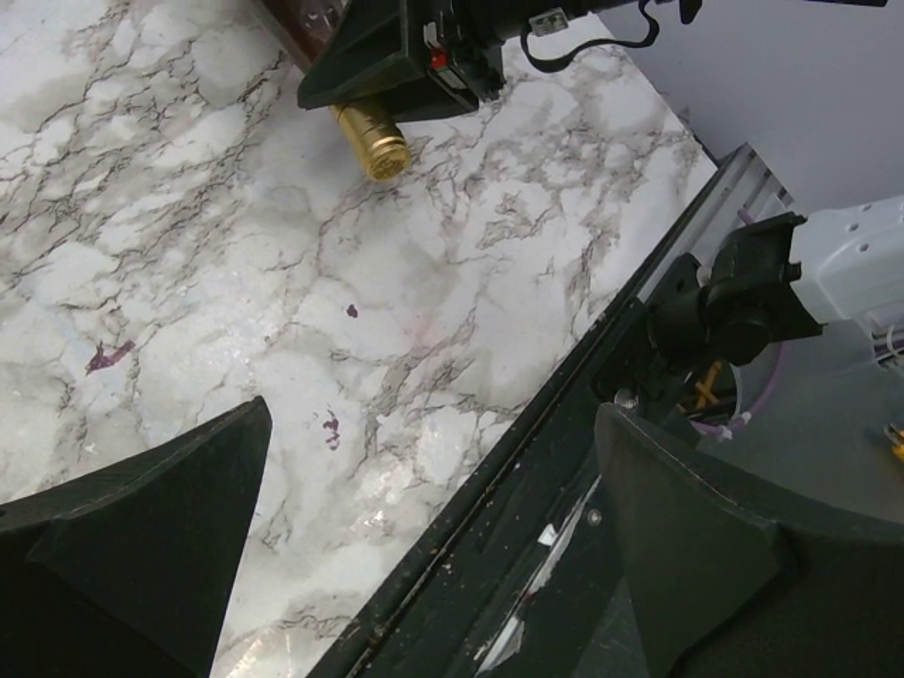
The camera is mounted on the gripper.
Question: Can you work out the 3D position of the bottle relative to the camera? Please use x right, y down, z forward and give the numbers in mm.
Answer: -89, -185, 316

